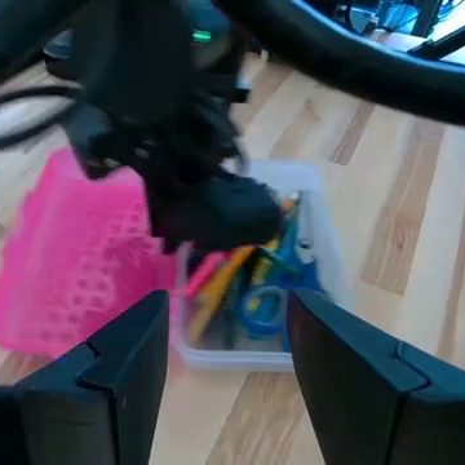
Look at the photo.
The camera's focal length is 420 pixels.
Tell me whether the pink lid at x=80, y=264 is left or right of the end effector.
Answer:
Left.
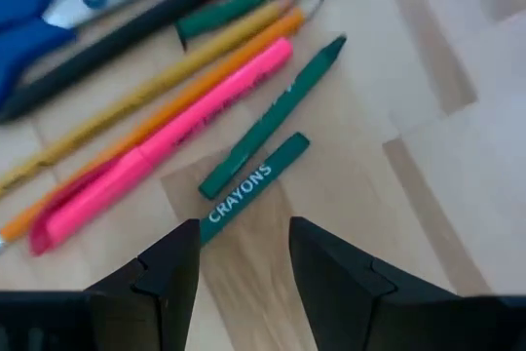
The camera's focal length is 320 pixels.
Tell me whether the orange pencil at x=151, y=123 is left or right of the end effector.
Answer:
Left.
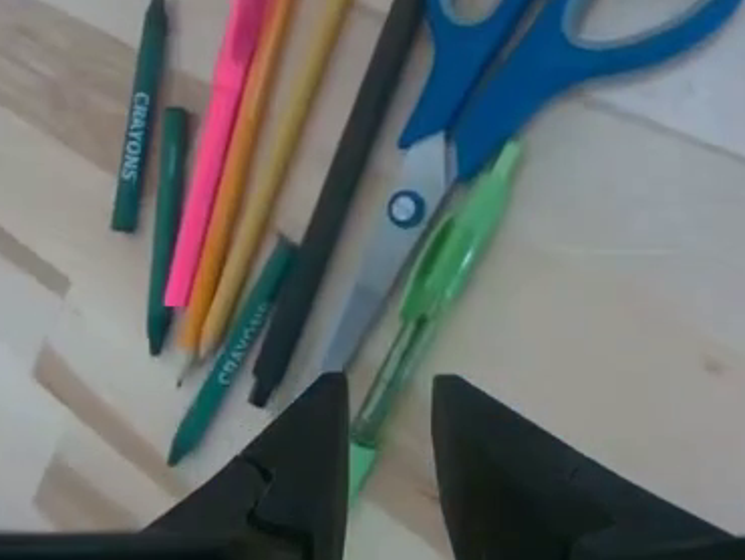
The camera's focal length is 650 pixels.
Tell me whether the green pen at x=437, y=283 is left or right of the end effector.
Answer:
Right.
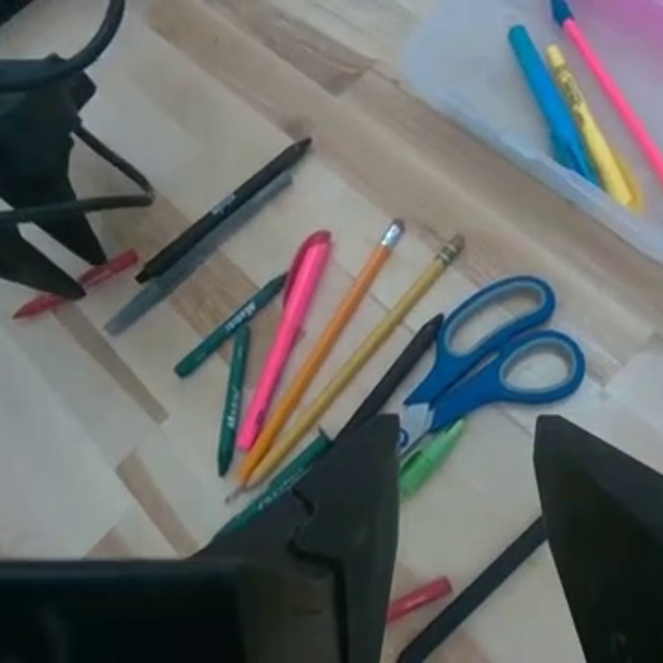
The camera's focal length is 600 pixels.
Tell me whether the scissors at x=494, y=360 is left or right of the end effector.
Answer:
Right.
